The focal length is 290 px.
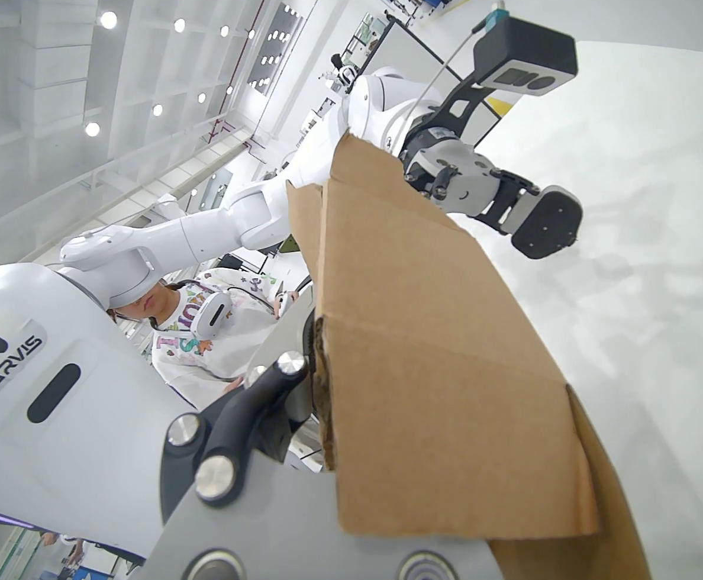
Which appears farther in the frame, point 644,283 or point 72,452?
point 72,452

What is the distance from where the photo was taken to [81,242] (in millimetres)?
423

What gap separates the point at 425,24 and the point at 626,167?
14.297ft

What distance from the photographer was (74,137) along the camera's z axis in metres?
3.64

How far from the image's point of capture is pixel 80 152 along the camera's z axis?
150.45 inches

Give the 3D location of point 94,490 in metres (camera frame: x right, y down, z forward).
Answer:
(-0.306, 0.241, 0.306)

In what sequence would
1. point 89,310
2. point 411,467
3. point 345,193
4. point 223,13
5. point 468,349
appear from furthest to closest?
point 223,13
point 89,310
point 345,193
point 468,349
point 411,467

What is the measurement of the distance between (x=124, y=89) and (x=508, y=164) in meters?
5.82

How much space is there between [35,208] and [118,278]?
5119 mm

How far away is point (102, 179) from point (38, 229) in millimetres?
1239

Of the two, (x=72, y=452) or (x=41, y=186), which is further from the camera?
(x=41, y=186)

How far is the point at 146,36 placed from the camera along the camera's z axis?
3.62 meters

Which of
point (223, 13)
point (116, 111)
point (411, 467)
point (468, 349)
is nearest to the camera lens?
point (411, 467)

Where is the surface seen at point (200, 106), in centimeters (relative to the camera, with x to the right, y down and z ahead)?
(-319.7, -391.8, 554.2)

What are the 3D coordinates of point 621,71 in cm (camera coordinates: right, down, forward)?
(33.8, -27.1, 31.4)

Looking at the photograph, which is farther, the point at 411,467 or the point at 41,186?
the point at 41,186

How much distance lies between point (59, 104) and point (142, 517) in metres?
5.50

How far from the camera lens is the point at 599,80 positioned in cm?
33.9

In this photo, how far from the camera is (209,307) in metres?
0.85

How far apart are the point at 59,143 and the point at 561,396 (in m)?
5.82

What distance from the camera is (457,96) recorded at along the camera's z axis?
242 mm

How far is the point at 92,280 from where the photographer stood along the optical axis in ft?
1.35

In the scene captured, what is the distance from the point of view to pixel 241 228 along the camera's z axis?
0.51 m
